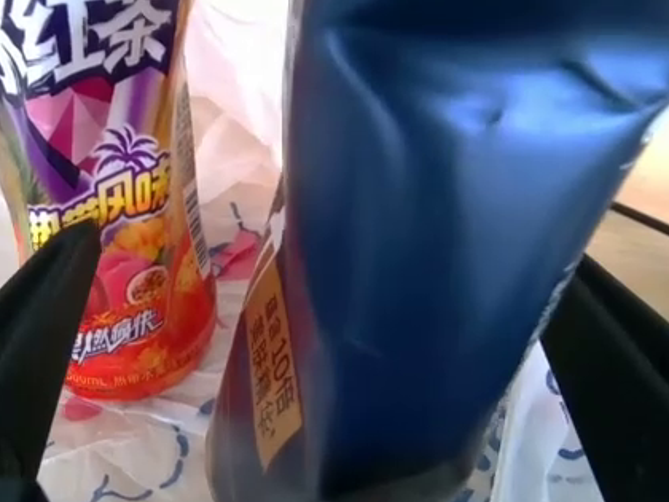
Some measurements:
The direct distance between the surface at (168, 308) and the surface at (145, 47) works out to 7 centimetres.
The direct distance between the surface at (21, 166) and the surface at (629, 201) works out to 32 centimetres.
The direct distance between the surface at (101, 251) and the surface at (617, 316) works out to 11 centimetres.
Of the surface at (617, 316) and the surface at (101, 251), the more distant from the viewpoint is the surface at (101, 251).
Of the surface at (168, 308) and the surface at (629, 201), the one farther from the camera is the surface at (629, 201).
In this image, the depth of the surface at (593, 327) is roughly 10 centimetres.
